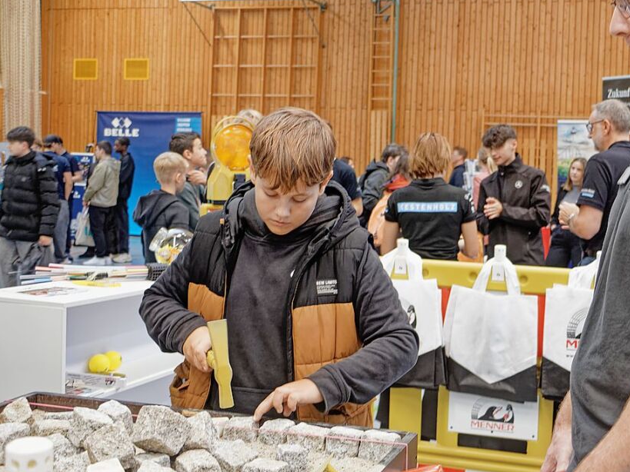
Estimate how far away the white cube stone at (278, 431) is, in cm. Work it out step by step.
Edges: (260, 426), (292, 426)
True size ≈ 6.3 cm
Size in the image = 292 - 260 = 32 px
Focal length ≈ 730 px
Distance from the camera = focal length · true size / size in the image = 730 · 6.3 / 32 = 143.7 cm
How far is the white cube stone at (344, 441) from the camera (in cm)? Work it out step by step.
Edges: (325, 441), (360, 441)
True size ≈ 6.6 cm
Size in the image = 360 - 325 = 35 px
Distance from the camera = focal length · true size / size in the image = 730 · 6.6 / 35 = 137.7 cm
